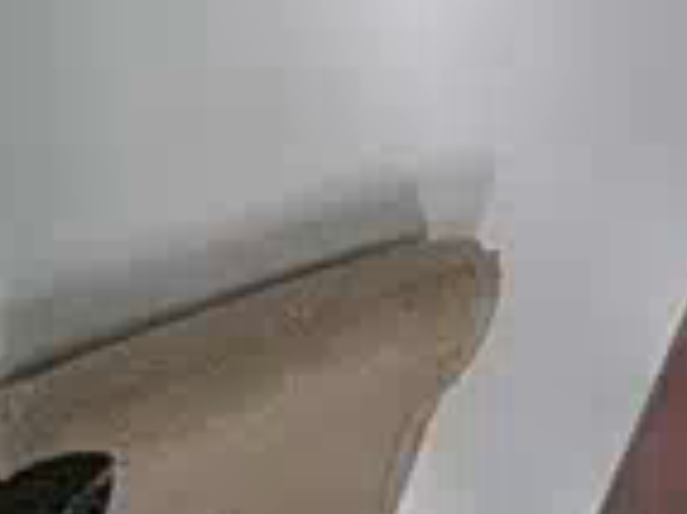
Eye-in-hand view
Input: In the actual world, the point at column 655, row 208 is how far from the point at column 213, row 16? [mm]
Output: 272 mm
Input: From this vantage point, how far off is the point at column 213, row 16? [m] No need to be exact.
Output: 0.28 m
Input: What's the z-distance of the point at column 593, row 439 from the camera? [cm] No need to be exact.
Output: 63 cm
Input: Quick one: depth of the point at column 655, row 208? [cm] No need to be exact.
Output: 48 cm
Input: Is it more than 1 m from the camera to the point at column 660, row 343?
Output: no
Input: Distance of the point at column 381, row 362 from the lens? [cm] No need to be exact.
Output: 36 cm
